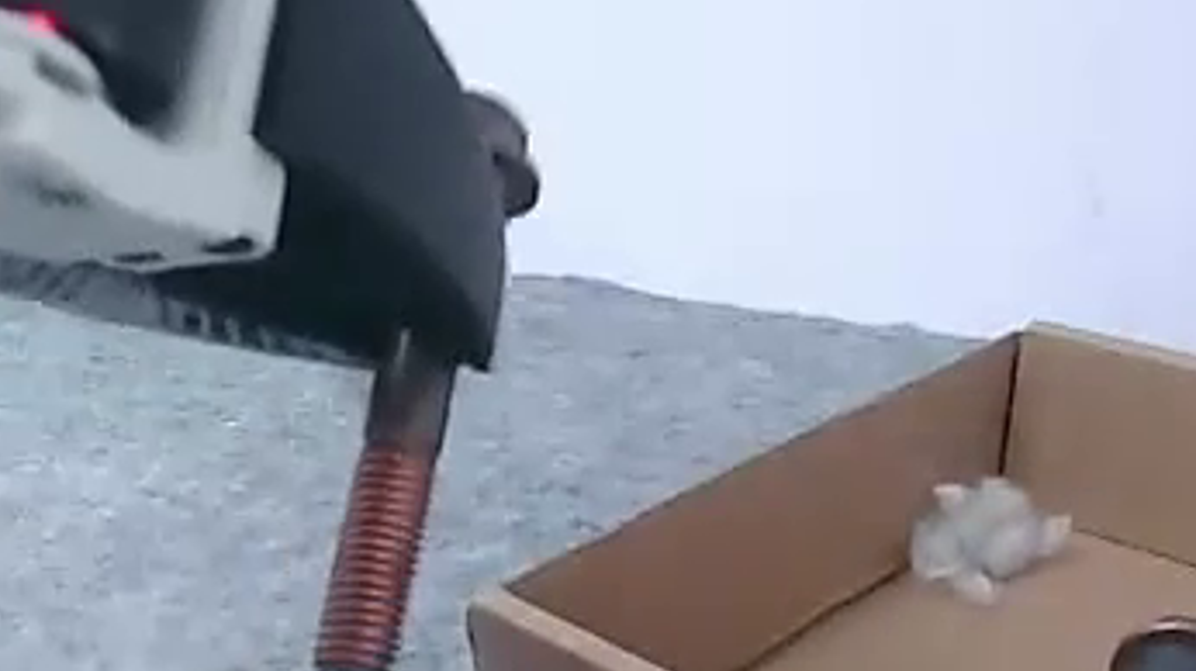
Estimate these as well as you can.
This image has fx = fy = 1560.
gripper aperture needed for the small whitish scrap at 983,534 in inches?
0.8 inches
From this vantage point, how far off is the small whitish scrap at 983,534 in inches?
11.3 inches
